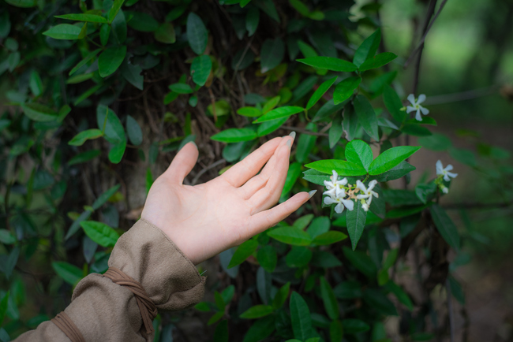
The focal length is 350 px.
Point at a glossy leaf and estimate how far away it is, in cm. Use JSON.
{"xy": [338, 167], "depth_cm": 35.0}
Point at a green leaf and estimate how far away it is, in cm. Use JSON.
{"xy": [329, 64], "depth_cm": 37.3}
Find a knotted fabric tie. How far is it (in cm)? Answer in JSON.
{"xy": [139, 295], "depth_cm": 36.7}
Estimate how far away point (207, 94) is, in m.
0.54
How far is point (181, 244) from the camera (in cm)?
39.5
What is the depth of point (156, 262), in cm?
38.0
